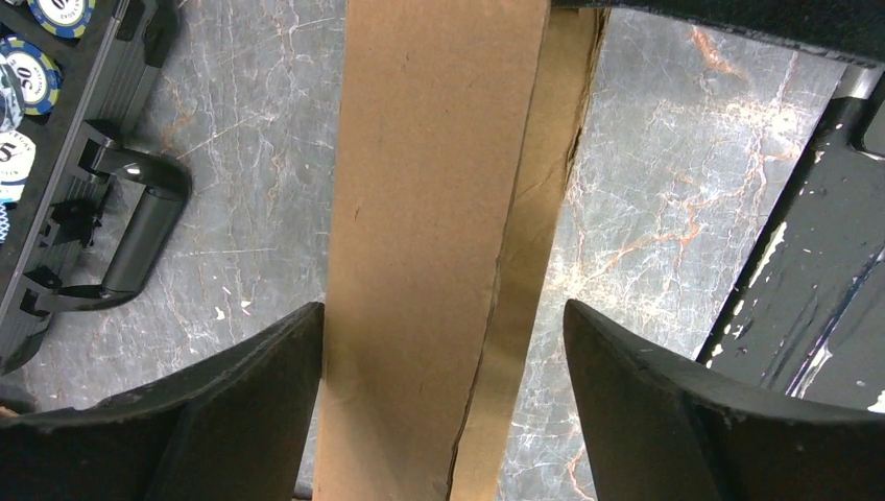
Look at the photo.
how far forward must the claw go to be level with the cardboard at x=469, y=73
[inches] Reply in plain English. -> The along-axis distance from the fingertips to the cardboard at x=469, y=73 works out to 0.2 inches.
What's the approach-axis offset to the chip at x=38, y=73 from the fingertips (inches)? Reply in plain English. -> To be level with the chip at x=38, y=73, the gripper must still advance 6.3 inches.
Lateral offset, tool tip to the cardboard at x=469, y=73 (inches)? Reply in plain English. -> The lateral shift required before the jaws line up with the cardboard at x=469, y=73 is 0.2 inches right.
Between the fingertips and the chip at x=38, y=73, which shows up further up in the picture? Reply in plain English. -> In the picture, the chip at x=38, y=73 appears further up.
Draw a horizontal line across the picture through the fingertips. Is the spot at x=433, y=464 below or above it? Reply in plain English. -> The spot at x=433, y=464 appears below the fingertips in the picture.
